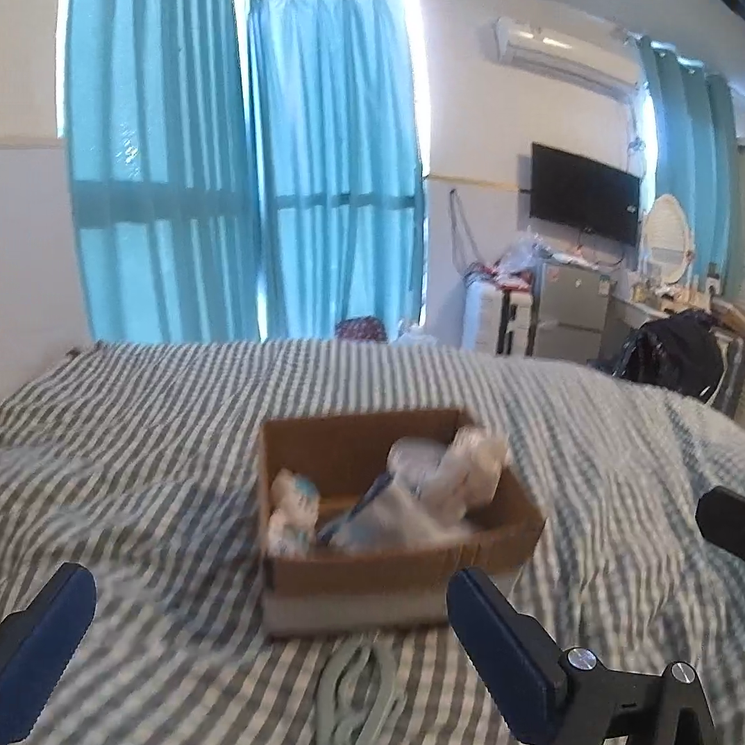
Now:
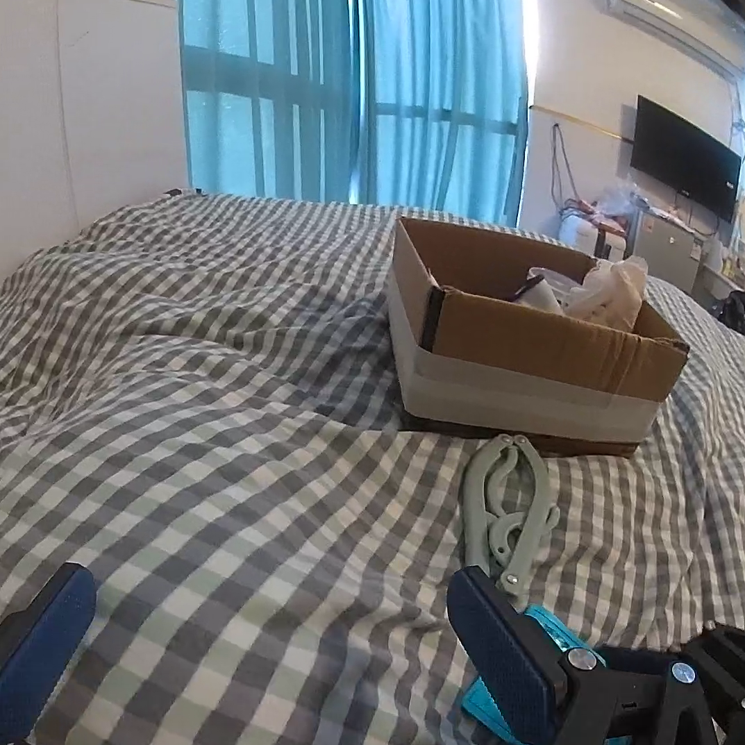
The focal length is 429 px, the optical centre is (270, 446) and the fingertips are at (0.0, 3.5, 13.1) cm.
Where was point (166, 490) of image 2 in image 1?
out of view
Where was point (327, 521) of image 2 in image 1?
out of view
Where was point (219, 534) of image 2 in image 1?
out of view
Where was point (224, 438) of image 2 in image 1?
[113, 702]
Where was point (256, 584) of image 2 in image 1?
out of view
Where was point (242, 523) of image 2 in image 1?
out of view
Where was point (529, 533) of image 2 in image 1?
[369, 731]
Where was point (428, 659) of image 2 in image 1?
out of view
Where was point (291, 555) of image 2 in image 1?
out of view
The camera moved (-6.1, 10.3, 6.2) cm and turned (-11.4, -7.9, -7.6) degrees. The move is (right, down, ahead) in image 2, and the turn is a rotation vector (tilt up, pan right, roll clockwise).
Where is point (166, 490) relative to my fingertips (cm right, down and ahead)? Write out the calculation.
In image 1: out of view, so can't triangulate
Depth ≈ 15.2 cm
Right of the camera = (x - centre x) · depth / focal length = (166 - 270) · 15.2 / 429 = -3.7 cm
Down from the camera = (y - centre y) · depth / focal length = (490 - 446) · 15.2 / 429 = 1.6 cm
From the fingertips = (right, down, depth) - fingertips = (-3.7, 1.6, 15.2) - (0.0, 3.5, 13.1) = (-3.7, -1.9, 2.1) cm
Between the fingers? no
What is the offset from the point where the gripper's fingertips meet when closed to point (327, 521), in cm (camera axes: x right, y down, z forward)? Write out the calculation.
In image 1: out of view, so can't triangulate
Depth ≈ 18.7 cm
Right of the camera = (x - centre x) · depth / focal length = (327 - 270) · 18.7 / 429 = 2.5 cm
Down from the camera = (y - centre y) · depth / focal length = (521 - 446) · 18.7 / 429 = 3.3 cm
From the fingertips = (right, down, depth) - fingertips = (2.5, 3.3, 18.7) - (0.0, 3.5, 13.1) = (2.5, -0.2, 5.6) cm
Between the fingers? no
